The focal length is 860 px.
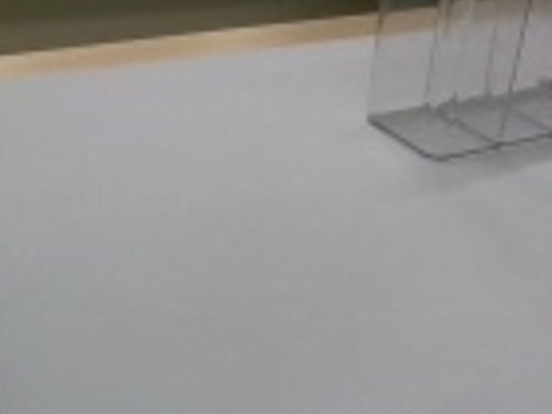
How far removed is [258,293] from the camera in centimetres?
30.0

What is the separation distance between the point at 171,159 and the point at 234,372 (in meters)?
0.147

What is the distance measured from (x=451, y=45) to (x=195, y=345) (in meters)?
0.189

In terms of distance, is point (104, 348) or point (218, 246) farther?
point (218, 246)

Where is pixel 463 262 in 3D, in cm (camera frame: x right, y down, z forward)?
(7.2, 2.1, 32.7)

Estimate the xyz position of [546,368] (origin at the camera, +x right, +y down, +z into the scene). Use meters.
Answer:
(0.088, 0.053, 0.274)

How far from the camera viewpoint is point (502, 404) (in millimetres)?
257

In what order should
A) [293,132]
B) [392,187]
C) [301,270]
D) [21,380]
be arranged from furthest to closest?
[293,132] → [392,187] → [301,270] → [21,380]

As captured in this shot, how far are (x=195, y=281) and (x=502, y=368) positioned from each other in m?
0.109

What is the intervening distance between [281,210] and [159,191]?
0.052 meters

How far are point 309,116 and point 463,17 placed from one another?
0.100 meters

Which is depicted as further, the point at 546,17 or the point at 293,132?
the point at 293,132

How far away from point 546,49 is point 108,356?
0.844 feet

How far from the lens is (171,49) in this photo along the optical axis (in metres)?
0.587

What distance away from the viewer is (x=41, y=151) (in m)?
0.384

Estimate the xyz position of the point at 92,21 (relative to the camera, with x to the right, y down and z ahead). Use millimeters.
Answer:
(-344, -349, 1623)

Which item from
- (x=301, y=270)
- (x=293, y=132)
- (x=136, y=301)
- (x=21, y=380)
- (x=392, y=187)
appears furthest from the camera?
(x=293, y=132)

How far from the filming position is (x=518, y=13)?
15.01 inches

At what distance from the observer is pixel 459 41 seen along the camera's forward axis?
1.232 feet

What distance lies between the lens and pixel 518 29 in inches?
15.22

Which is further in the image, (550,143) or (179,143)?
(550,143)

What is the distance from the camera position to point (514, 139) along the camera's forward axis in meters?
0.422

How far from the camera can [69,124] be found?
16.20 inches
